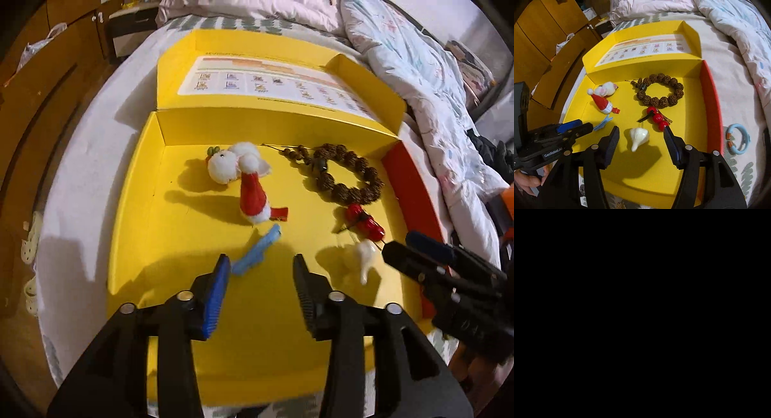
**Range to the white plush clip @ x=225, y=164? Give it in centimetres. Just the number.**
16.5

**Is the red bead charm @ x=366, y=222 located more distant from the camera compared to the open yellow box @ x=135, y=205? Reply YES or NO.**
YES

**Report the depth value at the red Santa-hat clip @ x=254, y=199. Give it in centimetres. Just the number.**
15.4

